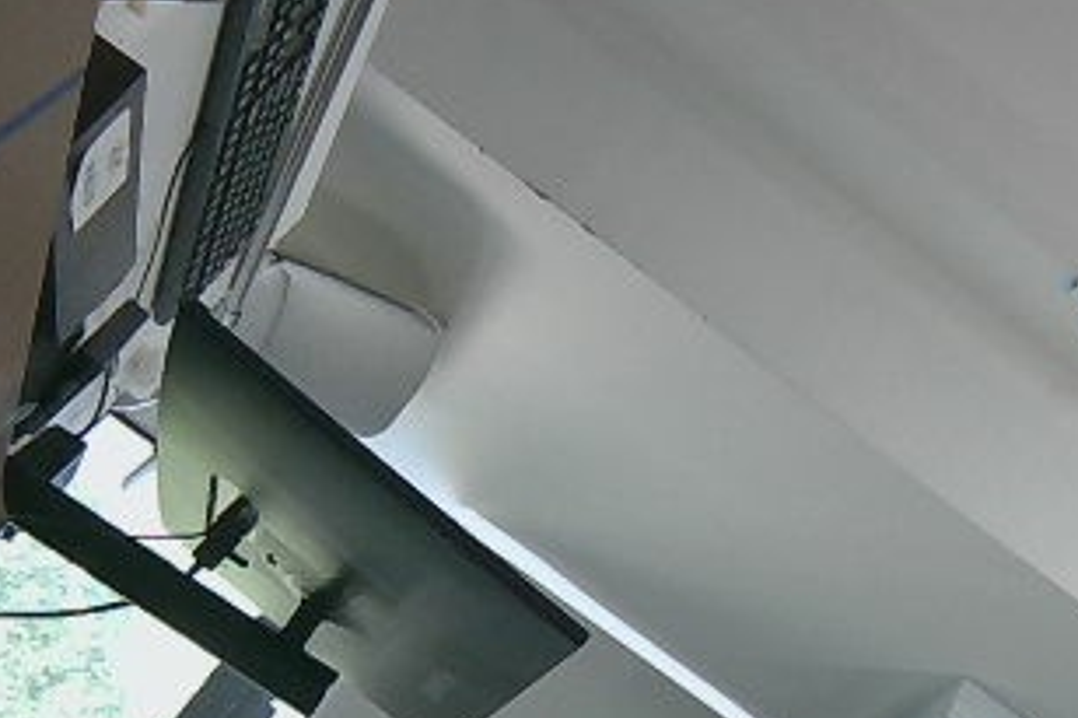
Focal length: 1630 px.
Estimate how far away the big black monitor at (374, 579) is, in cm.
110.4
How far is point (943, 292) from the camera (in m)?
2.560
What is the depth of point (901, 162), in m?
2.461
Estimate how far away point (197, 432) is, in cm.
110.1
